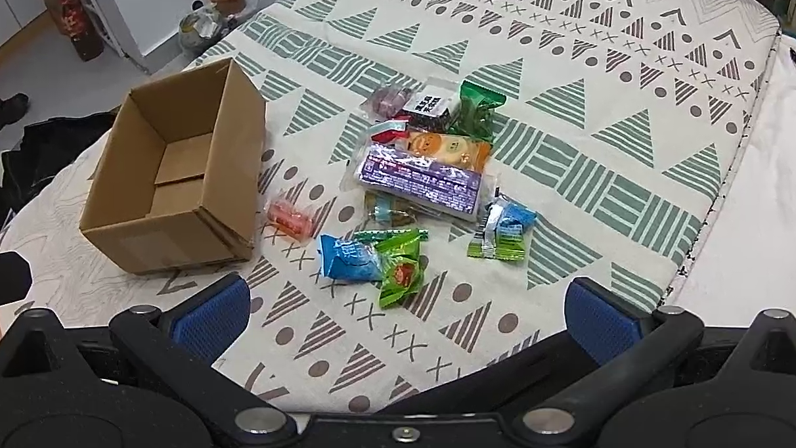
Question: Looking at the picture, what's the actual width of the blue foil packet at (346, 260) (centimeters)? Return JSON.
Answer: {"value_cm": 3.4}

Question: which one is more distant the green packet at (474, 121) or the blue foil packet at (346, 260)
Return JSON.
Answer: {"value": "green packet"}

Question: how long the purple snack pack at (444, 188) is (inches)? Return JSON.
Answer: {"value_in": 4.1}

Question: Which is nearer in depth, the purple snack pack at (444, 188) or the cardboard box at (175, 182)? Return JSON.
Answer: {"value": "purple snack pack"}

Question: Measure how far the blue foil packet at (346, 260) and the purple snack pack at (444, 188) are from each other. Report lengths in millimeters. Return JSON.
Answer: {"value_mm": 102}

